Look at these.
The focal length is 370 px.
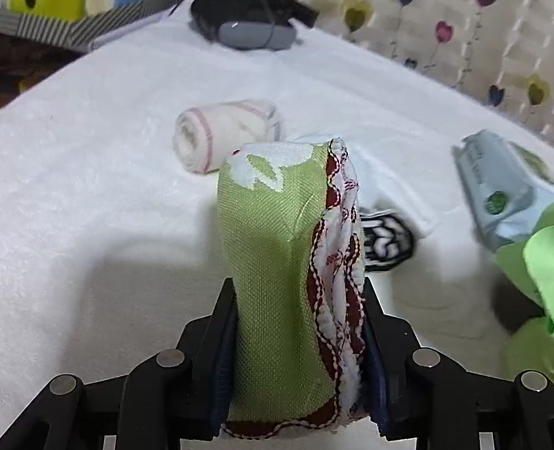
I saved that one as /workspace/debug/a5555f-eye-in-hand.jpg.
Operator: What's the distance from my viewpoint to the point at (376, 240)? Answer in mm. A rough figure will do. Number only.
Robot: 227
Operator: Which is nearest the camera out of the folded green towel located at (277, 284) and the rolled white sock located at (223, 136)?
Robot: folded green towel
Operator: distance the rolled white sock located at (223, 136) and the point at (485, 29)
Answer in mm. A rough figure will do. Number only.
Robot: 713
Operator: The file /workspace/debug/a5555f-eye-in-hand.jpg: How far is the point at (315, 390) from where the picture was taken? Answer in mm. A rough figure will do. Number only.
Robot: 84
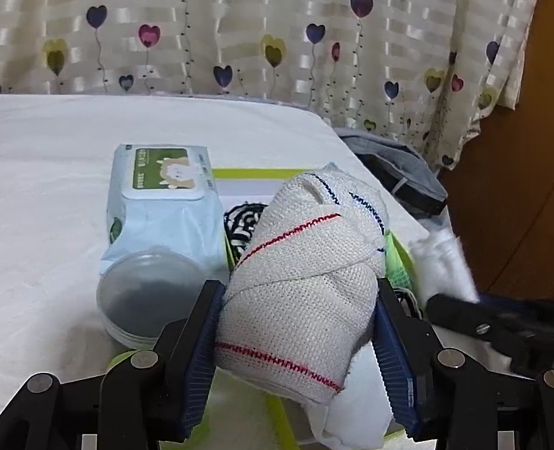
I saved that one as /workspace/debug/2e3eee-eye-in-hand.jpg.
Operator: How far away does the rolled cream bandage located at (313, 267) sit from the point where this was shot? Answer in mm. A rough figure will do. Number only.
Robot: 103
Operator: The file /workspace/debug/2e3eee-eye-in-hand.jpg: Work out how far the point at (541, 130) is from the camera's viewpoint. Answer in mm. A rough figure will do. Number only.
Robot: 777
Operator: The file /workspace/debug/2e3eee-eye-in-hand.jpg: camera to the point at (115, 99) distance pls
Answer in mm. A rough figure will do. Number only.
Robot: 521
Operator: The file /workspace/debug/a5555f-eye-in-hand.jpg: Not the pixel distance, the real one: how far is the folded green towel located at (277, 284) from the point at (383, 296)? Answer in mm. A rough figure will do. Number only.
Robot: 139
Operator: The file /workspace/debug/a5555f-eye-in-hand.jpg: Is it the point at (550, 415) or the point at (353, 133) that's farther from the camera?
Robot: point at (353, 133)
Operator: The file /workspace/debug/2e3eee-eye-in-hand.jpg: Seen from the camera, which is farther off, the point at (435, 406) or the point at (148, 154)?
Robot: point at (148, 154)
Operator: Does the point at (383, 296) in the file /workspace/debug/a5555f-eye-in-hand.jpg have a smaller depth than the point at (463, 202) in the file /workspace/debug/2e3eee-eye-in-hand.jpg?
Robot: Yes.
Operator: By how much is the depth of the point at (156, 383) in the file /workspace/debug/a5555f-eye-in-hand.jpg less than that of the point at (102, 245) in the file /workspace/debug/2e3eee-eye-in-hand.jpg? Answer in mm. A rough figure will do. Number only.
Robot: 223
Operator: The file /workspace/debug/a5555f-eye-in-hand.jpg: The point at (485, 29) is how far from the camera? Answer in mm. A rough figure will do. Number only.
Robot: 614
